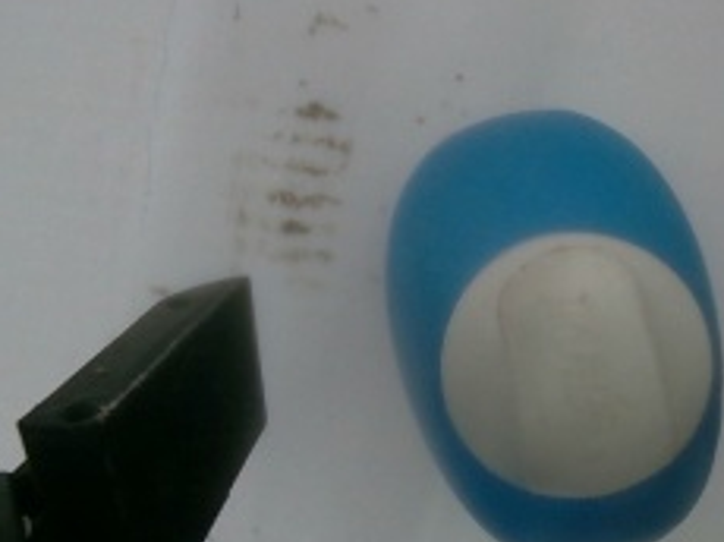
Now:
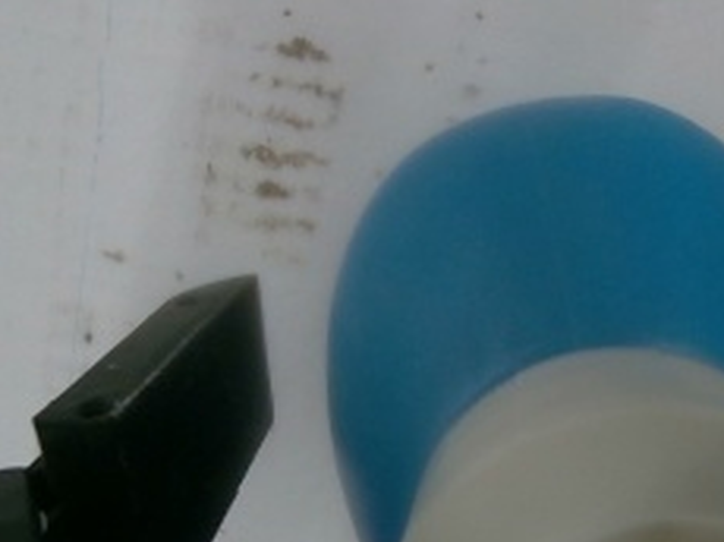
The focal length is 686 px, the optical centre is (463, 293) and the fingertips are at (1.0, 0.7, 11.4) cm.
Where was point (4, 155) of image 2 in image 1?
[66, 212]
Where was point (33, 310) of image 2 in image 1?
[88, 343]
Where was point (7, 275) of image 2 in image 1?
[67, 314]
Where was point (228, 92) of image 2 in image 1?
[255, 149]
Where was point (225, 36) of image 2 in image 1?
[252, 104]
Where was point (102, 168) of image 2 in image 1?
[150, 218]
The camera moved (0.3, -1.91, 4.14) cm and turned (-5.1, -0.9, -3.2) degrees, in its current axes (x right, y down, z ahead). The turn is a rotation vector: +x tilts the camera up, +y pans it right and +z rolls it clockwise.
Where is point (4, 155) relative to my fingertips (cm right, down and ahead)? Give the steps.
In image 1: (66, 212)
Lens distortion: small
With the camera's turn undone = (66, 212) rotated by (5.1, 0.9, 3.2) degrees = (81, 128)
Parallax in x = 81 − 4 = 77 px
Pixels from centre = 81 − 463 = -382 px
Depth = (focal length × move right − pixels from centre × move ahead) ÷ parallax = (686 × 0.3 − (-382) × 4.14) ÷ 77 = (205.8 − (-1581.48)) ÷ 77 = 1787.28 ÷ 77 = 23.2 cm
Right of the camera ≈ -15.7 cm
Down from the camera ≈ -4.7 cm
Offset = (right, down, depth) − fingertips = (-15.7, -4.7, 23.2) − (1.0, 0.7, 11.4) = (-16.7, -5.4, 11.8) cm
Would the fingertips close on that exact spot? no
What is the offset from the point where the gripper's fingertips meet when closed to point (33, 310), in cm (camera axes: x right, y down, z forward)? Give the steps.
In image 1: (88, 343)
Lens distortion: small
With the camera's turn undone = (88, 343) rotated by (5.1, 0.9, 3.2) degrees = (102, 261)
Parallax in x = 102 − 33 = 69 px
Pixels from centre = 102 − 463 = -361 px
Depth = (focal length × move right − pixels from centre × move ahead) ÷ parallax = (686 × 0.3 − (-361) × 4.14) ÷ 69 = (205.8 − (-1494.54)) ÷ 69 = 1700.34 ÷ 69 = 24.6 cm
Right of the camera ≈ -15.6 cm
Down from the camera ≈ 0.6 cm
Offset = (right, down, depth) − fingertips = (-15.6, 0.6, 24.6) − (1.0, 0.7, 11.4) = (-16.6, -0.1, 13.2) cm
Would the fingertips close on that exact spot? no
